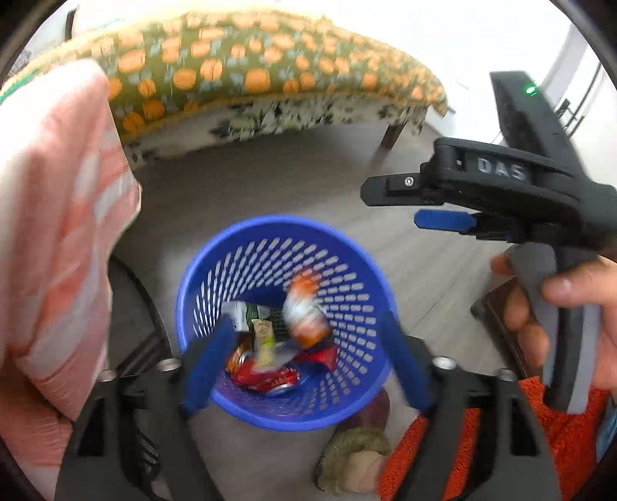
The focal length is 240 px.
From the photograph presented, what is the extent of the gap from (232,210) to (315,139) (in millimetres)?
509

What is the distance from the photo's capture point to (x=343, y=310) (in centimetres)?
37.1

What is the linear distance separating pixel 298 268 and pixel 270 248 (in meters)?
0.069

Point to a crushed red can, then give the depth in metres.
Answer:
(270,379), 0.345 metres

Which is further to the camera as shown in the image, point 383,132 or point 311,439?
point 383,132

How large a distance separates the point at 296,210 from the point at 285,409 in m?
0.513

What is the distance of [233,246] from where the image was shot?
28.7 cm

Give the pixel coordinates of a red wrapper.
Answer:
(320, 356)

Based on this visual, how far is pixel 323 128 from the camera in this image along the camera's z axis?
951 mm

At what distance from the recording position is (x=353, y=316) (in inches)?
13.74

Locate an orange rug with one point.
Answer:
[570, 435]

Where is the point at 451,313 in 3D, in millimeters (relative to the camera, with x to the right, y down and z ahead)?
(445, 169, 622)

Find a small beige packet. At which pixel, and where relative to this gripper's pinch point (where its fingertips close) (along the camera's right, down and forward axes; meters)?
[264,339], offset (-0.071, 0.097, 0.233)

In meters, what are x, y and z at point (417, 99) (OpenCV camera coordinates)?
(0.372, -0.541, 0.606)

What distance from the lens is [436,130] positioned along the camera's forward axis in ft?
4.284

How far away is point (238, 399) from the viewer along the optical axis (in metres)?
0.223

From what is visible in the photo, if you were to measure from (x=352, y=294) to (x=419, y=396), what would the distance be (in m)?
0.283

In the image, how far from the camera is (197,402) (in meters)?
0.063

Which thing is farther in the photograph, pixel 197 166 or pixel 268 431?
pixel 197 166

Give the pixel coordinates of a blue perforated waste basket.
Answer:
(216, 278)

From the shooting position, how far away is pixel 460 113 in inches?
43.14

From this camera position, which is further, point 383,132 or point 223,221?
point 383,132
